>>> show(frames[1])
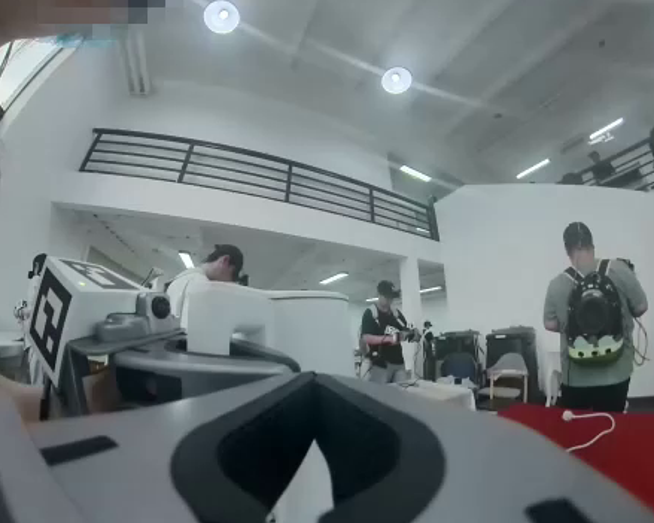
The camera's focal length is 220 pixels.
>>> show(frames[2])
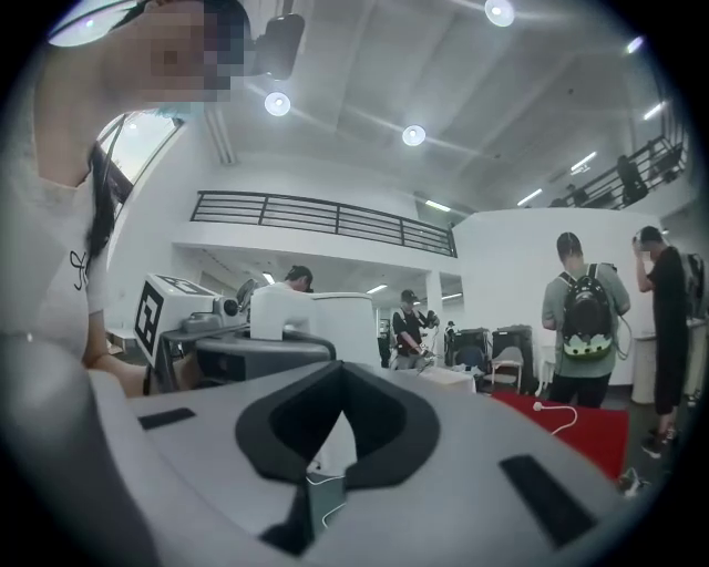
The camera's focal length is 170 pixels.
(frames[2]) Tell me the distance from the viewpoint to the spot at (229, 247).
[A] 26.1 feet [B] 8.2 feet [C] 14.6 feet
[B] 8.2 feet

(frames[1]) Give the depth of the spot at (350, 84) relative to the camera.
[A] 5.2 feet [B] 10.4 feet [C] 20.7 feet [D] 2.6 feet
[B] 10.4 feet

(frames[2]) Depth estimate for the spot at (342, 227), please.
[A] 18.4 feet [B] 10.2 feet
[B] 10.2 feet

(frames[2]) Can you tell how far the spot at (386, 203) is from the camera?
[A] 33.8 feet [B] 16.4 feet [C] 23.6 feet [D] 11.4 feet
[D] 11.4 feet

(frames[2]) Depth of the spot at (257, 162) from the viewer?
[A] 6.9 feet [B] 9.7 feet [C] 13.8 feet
[B] 9.7 feet

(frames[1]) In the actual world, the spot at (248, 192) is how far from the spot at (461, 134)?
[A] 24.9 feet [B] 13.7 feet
[B] 13.7 feet

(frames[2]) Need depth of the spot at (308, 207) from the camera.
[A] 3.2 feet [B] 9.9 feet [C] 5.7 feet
[B] 9.9 feet

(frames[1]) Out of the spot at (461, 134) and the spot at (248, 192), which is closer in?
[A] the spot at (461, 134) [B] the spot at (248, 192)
[B] the spot at (248, 192)

